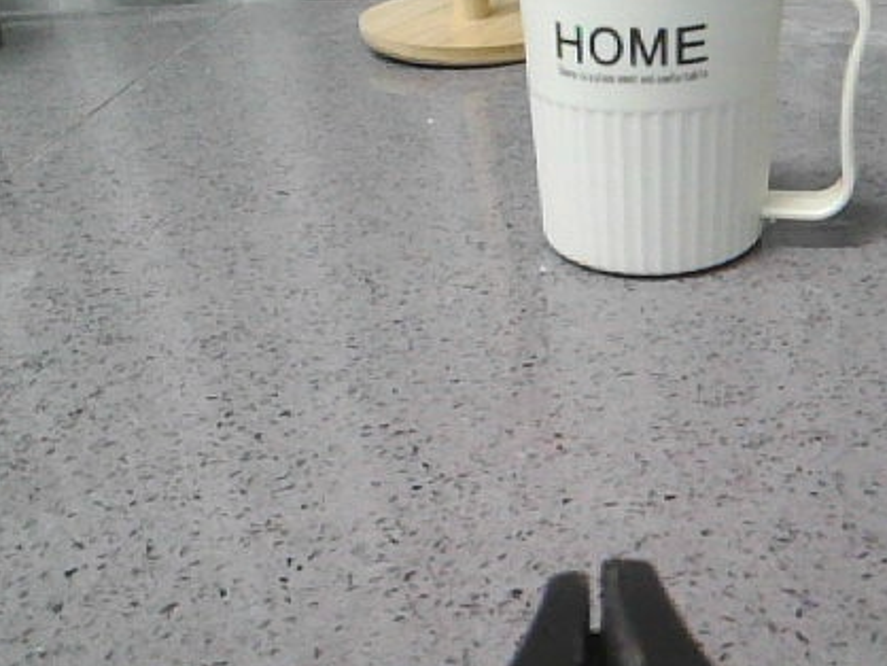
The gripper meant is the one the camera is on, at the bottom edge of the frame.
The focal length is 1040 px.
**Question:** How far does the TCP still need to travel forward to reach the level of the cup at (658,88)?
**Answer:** approximately 21.3 cm

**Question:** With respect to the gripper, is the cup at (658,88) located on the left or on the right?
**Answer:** right

